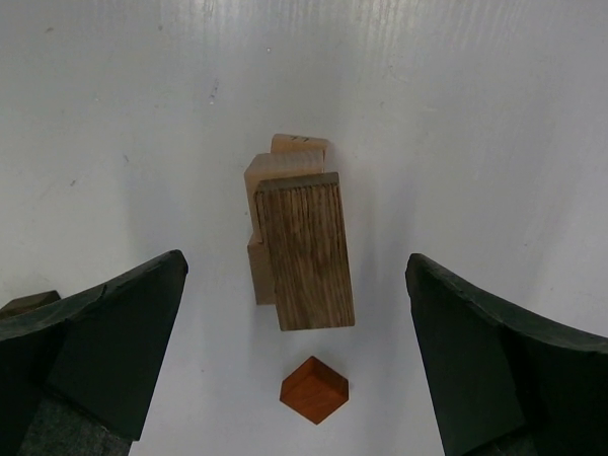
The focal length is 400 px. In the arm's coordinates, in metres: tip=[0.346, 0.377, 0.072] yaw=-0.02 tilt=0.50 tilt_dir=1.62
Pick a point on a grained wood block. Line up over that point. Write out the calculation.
Grained wood block: pixel (298, 208)
Going straight down, the gripper lands at: (293, 260)
Gap right in the picture ≈ 0.002 m
Gap up in the picture ≈ 0.022 m
Picture right, in the arm's axes = (cos(yaw), sin(yaw)) = (cos(-0.02), sin(-0.02)) = (1.000, -0.020)
Picture up, in the arm's axes = (-sin(yaw), cos(yaw)) = (0.020, 1.000)
Move = gap right · picture right + gap up · picture up = 0.002 · (1.000, -0.020) + 0.022 · (0.020, 1.000) = (0.002, 0.022) m
Target = tip + move = (0.346, 0.377) + (0.002, 0.022) = (0.348, 0.399) m
Length of the move = √(0.002² + 0.022²) = 0.022 m
Lined up to begin with (within 0.02 m)? 0.022 ≥ 0.02, so no
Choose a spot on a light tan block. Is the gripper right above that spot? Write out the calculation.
Light tan block: pixel (257, 255)
Going straight down, the gripper lands at: (293, 260)
Gap right in the picture ≈ -0.014 m
Gap up in the picture ≈ 0.001 m
Picture right, in the arm's axes = (cos(yaw), sin(yaw)) = (cos(-0.02), sin(-0.02)) = (1.000, -0.020)
Picture up, in the arm's axes = (-sin(yaw), cos(yaw)) = (0.020, 1.000)
Move = gap right · picture right + gap up · picture up = -0.014 · (1.000, -0.020) + 0.001 · (0.020, 1.000) = (-0.014, 0.001) m
Target = tip + move = (0.346, 0.377) + (-0.014, 0.001) = (0.332, 0.378) m
Length of the move = √((-0.014)² + 0.001²) = 0.014 m
Lined up (within 0.02 m)? 0.014 < 0.02, so yes
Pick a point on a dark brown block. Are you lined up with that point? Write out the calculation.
Dark brown block: pixel (28, 301)
Going straight down, the gripper lands at: (293, 260)
Gap right in the picture ≈ -0.156 m
Gap up in the picture ≈ -0.057 m
Picture right, in the arm's axes = (cos(yaw), sin(yaw)) = (cos(-0.02), sin(-0.02)) = (1.000, -0.020)
Picture up, in the arm's axes = (-sin(yaw), cos(yaw)) = (0.020, 1.000)
Move = gap right · picture right + gap up · picture up = -0.156 · (1.000, -0.020) + (-0.057) · (0.020, 1.000) = (-0.157, -0.054) m
Target = tip + move = (0.346, 0.377) + (-0.157, -0.054) = (0.189, 0.323) m
Length of the move = √((-0.157)² + (-0.054)²) = 0.166 m
Lined up (within 0.02 m)? 0.166 ≥ 0.02, so no
